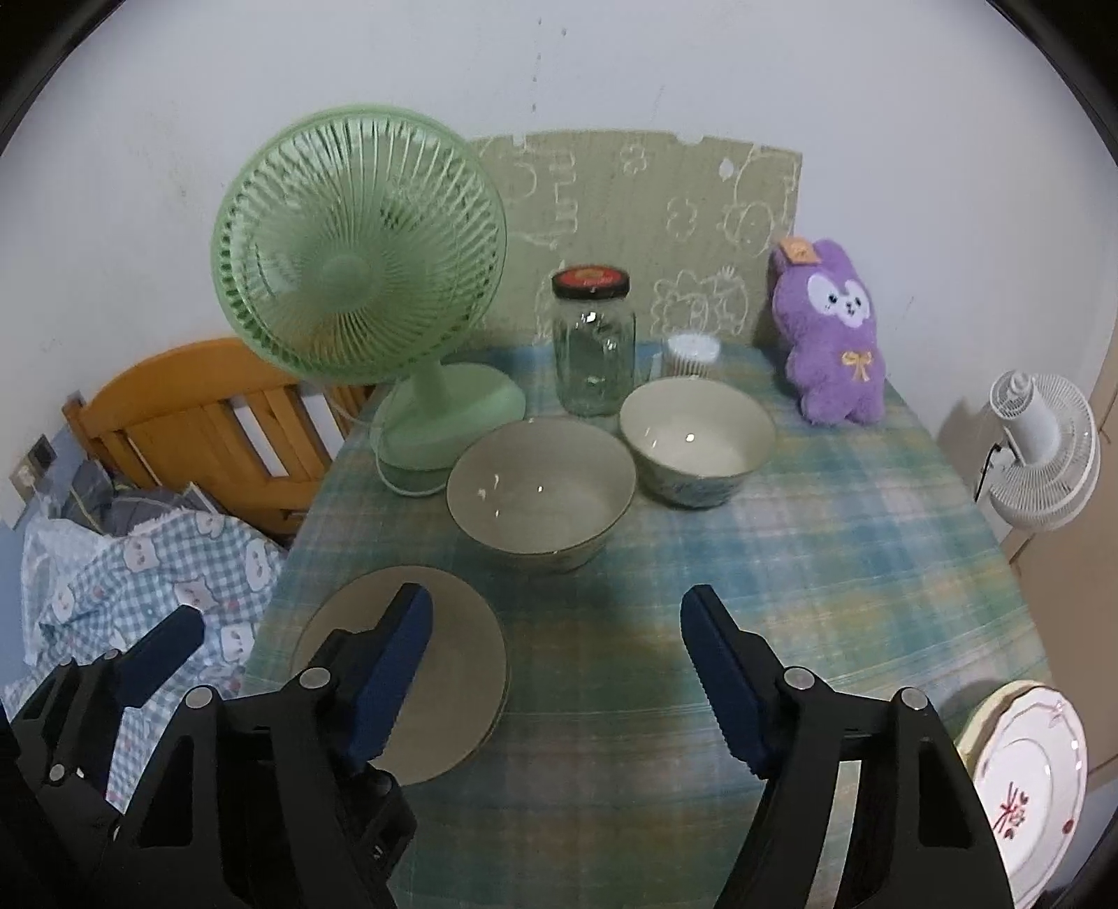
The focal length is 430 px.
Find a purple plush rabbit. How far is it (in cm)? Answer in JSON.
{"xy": [836, 343], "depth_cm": 36.7}
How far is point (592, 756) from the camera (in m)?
0.214
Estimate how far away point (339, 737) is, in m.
0.062
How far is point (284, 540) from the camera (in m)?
0.774
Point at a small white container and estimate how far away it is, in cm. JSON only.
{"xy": [692, 354], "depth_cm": 38.5}
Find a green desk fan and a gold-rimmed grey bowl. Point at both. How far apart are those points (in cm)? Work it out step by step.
Green desk fan: at (364, 259), depth ≈ 21.8 cm
Gold-rimmed grey bowl: at (542, 494), depth ≈ 32.7 cm
Offset in the image plane ≈ 17.9 cm
Depth offset = 32.7 − 21.8 = 10.9 cm
Total distance = √(offset in the image plane² + depth offset²) = √(17.9² + 10.9²) = 21.0 cm
